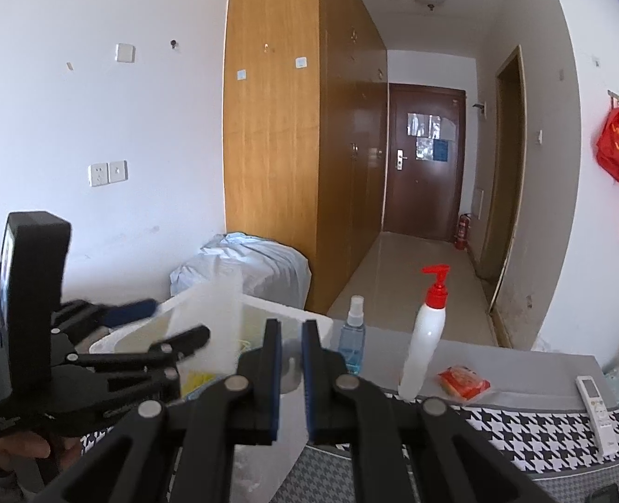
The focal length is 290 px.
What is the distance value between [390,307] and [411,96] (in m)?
2.769

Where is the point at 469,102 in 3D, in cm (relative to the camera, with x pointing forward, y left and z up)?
(286.1, -208.4, 190.0)

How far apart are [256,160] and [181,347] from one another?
4.728 feet

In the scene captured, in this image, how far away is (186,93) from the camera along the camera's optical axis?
3.838ft

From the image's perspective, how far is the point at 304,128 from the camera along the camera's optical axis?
4.341 feet

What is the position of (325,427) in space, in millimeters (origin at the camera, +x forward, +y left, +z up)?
(62, -5, -45)

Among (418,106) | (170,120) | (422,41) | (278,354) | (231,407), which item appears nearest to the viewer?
(231,407)

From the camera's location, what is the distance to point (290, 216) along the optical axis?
1.512 metres

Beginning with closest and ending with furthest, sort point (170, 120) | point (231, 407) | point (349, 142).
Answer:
1. point (231, 407)
2. point (170, 120)
3. point (349, 142)

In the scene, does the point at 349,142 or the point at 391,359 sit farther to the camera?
the point at 349,142

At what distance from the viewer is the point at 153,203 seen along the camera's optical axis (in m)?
1.154

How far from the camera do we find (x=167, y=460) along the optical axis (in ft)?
0.166

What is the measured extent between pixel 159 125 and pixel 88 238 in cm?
59.5

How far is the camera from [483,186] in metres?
2.680

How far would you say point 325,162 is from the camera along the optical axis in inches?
56.62

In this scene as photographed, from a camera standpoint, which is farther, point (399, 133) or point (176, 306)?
point (399, 133)

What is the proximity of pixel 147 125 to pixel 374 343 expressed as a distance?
1.222 metres

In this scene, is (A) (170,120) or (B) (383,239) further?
(B) (383,239)

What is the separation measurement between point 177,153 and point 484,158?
3011 mm

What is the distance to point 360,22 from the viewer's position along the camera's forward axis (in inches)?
69.12

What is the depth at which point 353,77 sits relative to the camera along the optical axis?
171.8cm

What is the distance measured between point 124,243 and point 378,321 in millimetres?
1582

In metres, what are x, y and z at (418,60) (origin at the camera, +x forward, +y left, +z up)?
(2.927, -1.486, 2.510)
